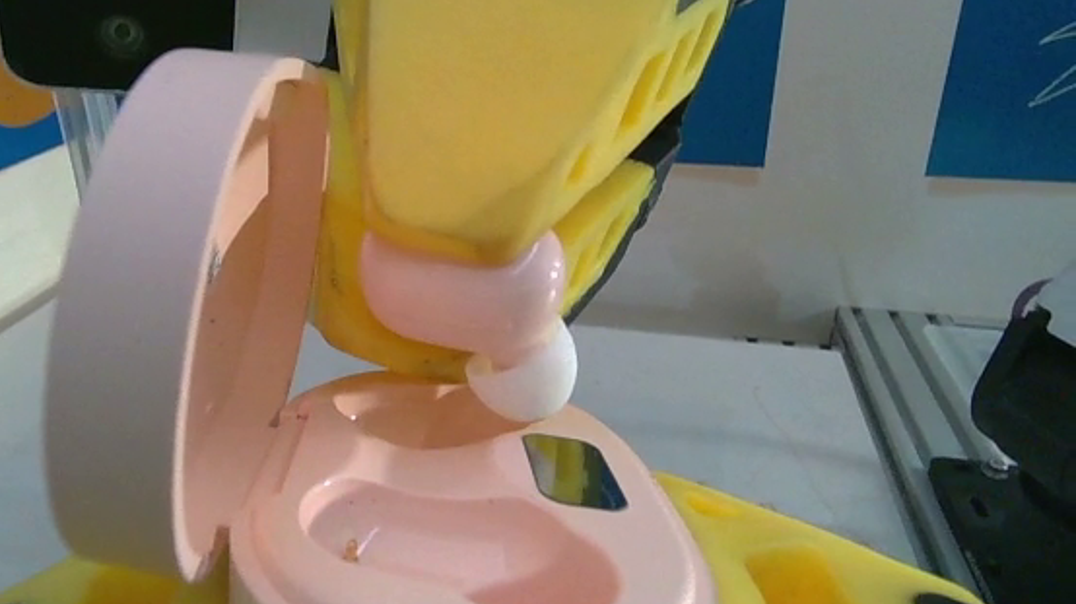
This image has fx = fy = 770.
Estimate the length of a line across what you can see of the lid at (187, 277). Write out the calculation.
Physical size ≈ 4.2 cm
Edge pixels: (131, 562), (232, 55)
Size in the image = sqrt((232 - 131)^2 + (562 - 55)^2) = 517 px
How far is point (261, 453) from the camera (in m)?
0.07
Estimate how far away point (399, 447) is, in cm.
7.8
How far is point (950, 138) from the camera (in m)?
0.60
